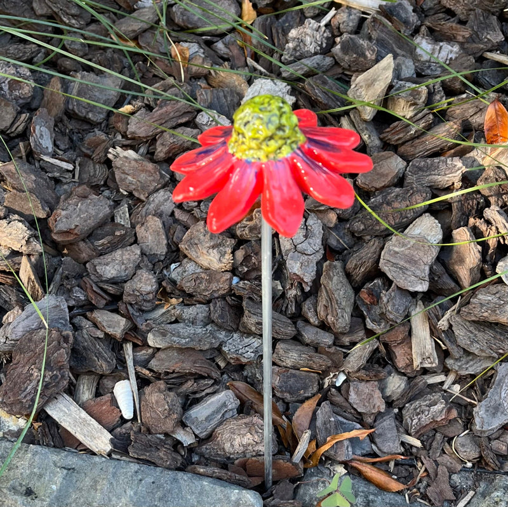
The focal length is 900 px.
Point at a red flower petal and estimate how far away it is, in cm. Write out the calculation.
Location: (281, 197)
Edge pixels: (274, 160), (288, 237)
Span in pixels = √((288 - 274)² + (237 - 160)²) = 78 px
Physical span ≈ 3.7 cm
Depth = focal length × physical span / span in pixels = 900 × 3.7 / 78 = 42.7 cm
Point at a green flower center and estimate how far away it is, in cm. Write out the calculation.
Location: (265, 129)
Edge pixels: (228, 143), (297, 118)
Span in pixels = √((297 - 228)² + (143 - 118)²) = 73 px
Physical span ≈ 3.5 cm
Depth = focal length × physical span / span in pixels = 900 × 3.5 / 73 = 43.2 cm
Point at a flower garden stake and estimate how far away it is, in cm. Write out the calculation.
Location: (279, 181)
Edge pixels: (266, 485), (275, 98)
Span in pixels = √((275 - 266)² + (485 - 98)²) = 387 px
Physical span ≈ 19.0 cm
Depth = focal length × physical span / span in pixels = 900 × 19.0 / 387 = 44.2 cm
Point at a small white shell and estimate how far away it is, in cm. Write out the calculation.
Location: (124, 398)
Edge pixels: (120, 380), (129, 418)
Span in pixels = √((129 - 120)² + (418 - 380)²) = 39 px
Physical span ≈ 2.6 cm
Depth = focal length × physical span / span in pixels = 900 × 2.6 / 39 = 60.0 cm
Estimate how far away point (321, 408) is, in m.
0.597
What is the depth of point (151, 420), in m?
0.586
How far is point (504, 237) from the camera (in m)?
0.606
